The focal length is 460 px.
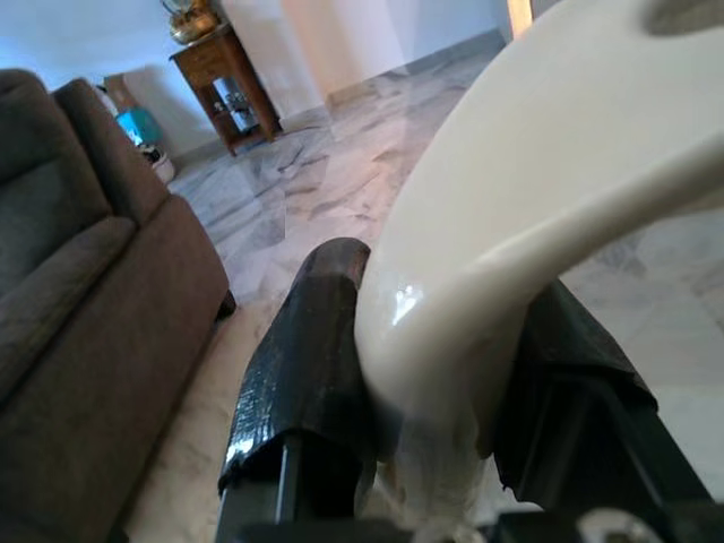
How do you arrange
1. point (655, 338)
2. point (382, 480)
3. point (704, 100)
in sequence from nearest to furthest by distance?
point (704, 100) → point (382, 480) → point (655, 338)

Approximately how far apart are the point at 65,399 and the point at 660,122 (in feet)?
3.652

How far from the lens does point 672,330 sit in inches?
36.37

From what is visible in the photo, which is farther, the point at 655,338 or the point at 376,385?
the point at 655,338

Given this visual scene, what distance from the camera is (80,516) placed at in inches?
36.51

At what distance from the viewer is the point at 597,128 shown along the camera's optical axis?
60 millimetres

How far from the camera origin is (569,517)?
0.066 meters

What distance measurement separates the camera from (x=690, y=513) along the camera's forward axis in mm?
64

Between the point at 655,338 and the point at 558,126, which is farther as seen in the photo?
the point at 655,338

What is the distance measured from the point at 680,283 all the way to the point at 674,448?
3.685ft

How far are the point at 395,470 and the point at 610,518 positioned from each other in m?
0.032

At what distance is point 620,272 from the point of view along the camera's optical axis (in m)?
1.081

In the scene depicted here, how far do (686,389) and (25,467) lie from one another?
122.9 cm

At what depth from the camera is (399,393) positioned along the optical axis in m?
0.061

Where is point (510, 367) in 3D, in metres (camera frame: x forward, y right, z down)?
(0.067, 0.022, 0.015)

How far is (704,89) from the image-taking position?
0.052m

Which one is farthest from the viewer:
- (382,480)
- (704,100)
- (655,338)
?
(655,338)

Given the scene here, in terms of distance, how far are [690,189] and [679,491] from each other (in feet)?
0.140

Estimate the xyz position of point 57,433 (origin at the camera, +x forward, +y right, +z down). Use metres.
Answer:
(0.900, -0.599, 0.329)

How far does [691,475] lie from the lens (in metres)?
0.069

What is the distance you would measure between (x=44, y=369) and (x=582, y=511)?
3.515ft

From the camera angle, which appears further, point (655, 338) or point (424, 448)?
point (655, 338)

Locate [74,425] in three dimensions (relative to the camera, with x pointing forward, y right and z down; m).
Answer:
(0.931, -0.586, 0.325)
